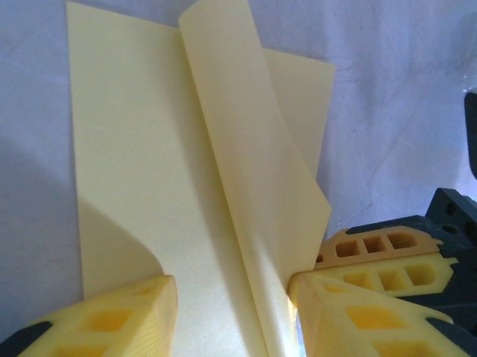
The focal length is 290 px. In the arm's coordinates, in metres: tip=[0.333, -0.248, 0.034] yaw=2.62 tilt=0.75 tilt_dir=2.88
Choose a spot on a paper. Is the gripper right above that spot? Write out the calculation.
Paper: at (150, 189)
Spot straight below the gripper: (208, 270)
Gap right in the picture ~ -0.020 m
Gap up in the picture ~ 0.035 m
Picture right, in the arm's axes = (cos(yaw), sin(yaw)) = (cos(2.62), sin(2.62)) = (-0.867, 0.498)
Picture up, in the arm's axes = (-sin(yaw), cos(yaw)) = (-0.498, -0.867)
Move = gap right * picture right + gap up * picture up = -0.020 * (-0.867, 0.498) + 0.035 * (-0.498, -0.867) = (0.000, -0.040) m
Target = tip + move = (0.333, -0.248) + (0.000, -0.040) = (0.333, -0.288) m
Length of the move = sqrt(0.000**2 + (-0.040)**2) = 0.040 m
Lined up (within 0.02 m)? 0.040 >= 0.02, so no
